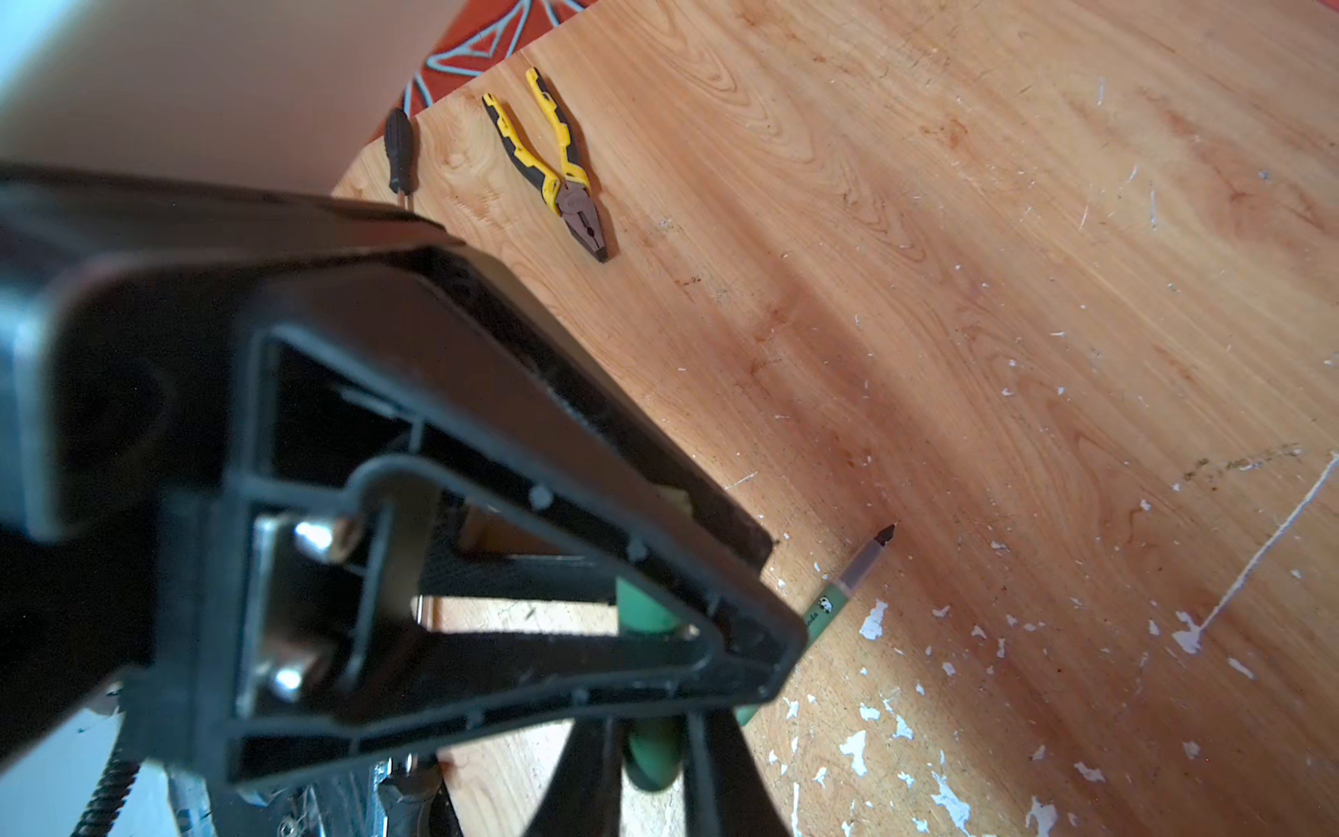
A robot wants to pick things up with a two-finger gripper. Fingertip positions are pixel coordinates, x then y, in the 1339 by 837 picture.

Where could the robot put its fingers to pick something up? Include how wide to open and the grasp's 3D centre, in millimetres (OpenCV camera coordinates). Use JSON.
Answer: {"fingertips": [[513, 192], [593, 147]], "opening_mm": 69, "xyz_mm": [-76, -167, 356]}

